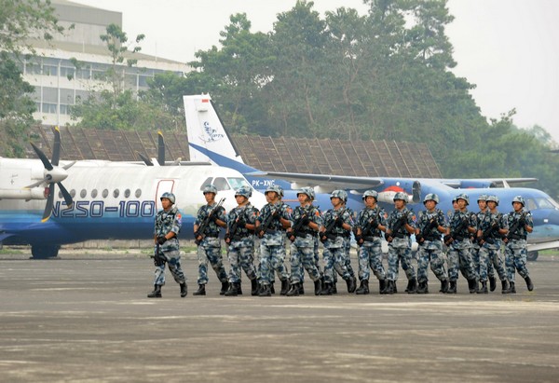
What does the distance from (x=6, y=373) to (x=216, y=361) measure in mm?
2090

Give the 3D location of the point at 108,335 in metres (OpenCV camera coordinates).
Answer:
(-2.04, 1.71, 15.22)

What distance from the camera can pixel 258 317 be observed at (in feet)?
59.9

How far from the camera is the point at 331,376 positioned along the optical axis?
11.4 meters

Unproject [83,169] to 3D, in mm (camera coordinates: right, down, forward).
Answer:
(-7011, -799, 45656)

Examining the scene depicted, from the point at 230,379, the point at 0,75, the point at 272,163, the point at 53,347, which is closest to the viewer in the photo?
the point at 230,379

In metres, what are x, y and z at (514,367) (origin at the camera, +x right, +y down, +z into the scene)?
(2.26, 1.69, 12.26)

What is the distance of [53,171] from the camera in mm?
42469

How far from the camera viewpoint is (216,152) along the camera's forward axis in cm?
5381

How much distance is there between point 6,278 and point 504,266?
1182 cm

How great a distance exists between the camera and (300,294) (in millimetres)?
24672

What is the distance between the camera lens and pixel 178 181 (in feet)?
139

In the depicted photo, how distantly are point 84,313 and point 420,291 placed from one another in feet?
29.9

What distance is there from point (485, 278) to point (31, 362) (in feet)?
52.0

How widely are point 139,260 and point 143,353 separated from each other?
32.2 meters

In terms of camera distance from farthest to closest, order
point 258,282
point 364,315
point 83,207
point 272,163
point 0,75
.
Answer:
point 272,163, point 0,75, point 83,207, point 258,282, point 364,315

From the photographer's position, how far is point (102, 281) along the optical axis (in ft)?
96.1

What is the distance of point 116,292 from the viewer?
987 inches

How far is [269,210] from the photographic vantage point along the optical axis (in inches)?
945

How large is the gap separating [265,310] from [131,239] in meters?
24.4

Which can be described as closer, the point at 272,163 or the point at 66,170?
the point at 66,170

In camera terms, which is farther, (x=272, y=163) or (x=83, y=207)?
(x=272, y=163)

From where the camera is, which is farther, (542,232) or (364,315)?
(542,232)
